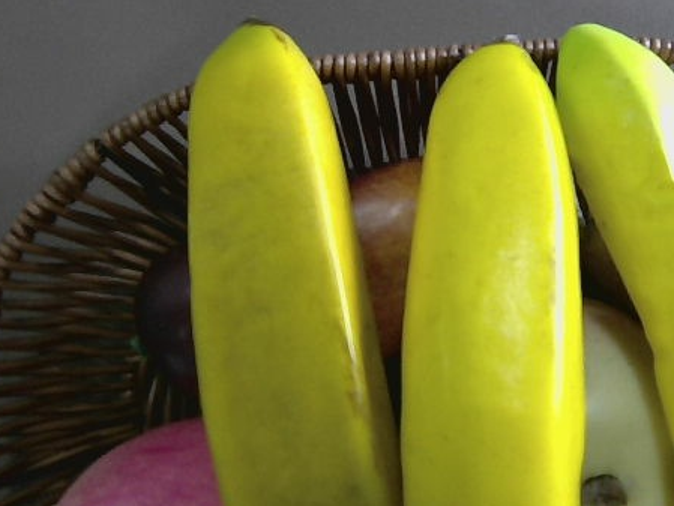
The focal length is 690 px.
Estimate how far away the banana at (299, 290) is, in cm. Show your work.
Actual span ~ 3.9 cm
Edge pixels: (192, 311), (363, 278)
Span in pixels = sqrt((363 - 192)**2 + (311 - 278)**2) = 174 px
Depth = focal length * actual span / span in pixels = 690 * 3.9 / 174 = 15.5 cm
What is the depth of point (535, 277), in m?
0.148
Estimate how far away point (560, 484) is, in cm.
13.8
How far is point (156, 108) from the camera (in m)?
0.199
